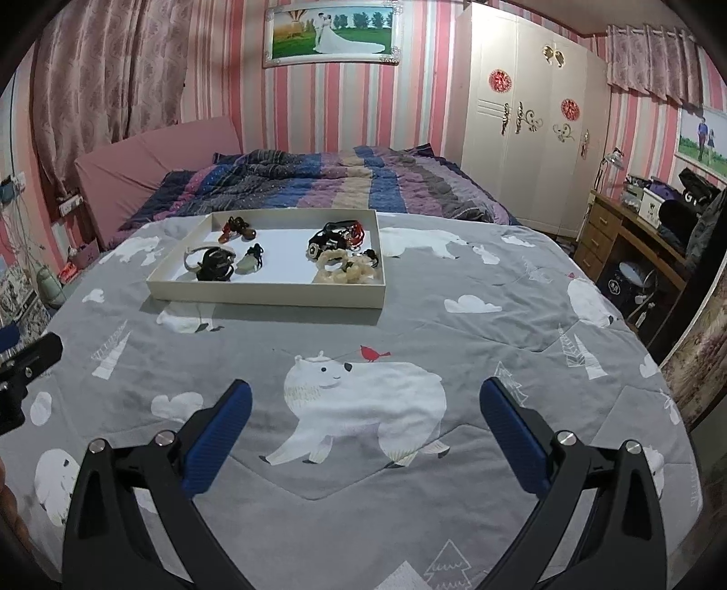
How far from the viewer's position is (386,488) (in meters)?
0.17

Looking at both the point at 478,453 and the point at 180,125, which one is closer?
the point at 478,453

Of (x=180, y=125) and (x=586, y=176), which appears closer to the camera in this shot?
(x=180, y=125)

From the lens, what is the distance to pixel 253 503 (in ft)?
0.50

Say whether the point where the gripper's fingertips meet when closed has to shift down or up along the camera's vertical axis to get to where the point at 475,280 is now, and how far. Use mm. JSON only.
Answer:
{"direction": "up", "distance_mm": 62}

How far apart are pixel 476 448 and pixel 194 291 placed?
1.173ft

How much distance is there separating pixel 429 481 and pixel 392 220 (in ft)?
1.55

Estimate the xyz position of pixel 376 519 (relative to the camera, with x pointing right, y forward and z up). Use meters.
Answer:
(0.009, 0.153, -0.158)

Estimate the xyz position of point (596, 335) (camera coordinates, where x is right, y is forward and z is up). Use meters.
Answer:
(0.339, 0.301, -0.054)

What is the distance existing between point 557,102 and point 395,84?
156.6 centimetres

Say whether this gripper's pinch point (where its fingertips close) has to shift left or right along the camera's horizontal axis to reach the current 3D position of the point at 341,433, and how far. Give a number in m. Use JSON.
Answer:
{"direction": "left", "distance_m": 0.020}

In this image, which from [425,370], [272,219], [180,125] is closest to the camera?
[425,370]

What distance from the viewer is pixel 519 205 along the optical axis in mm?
2267

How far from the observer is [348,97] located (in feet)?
7.36

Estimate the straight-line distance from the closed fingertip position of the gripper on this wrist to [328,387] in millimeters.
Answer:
128

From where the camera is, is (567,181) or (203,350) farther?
(567,181)

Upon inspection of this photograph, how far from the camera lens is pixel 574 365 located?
0.26m

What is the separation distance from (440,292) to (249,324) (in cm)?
24.4

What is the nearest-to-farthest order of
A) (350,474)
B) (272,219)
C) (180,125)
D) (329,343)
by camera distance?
(350,474)
(329,343)
(272,219)
(180,125)

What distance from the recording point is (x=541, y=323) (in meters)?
0.32

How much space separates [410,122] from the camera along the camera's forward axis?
2.39m

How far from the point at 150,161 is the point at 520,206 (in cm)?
307.6

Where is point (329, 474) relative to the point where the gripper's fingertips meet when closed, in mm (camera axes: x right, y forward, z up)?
(-27, 51, -97)

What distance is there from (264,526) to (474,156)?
254.5cm

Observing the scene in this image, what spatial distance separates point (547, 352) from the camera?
0.925 feet

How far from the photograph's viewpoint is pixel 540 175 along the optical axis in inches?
80.79

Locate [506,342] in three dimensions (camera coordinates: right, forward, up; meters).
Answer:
(0.167, 0.295, -0.052)
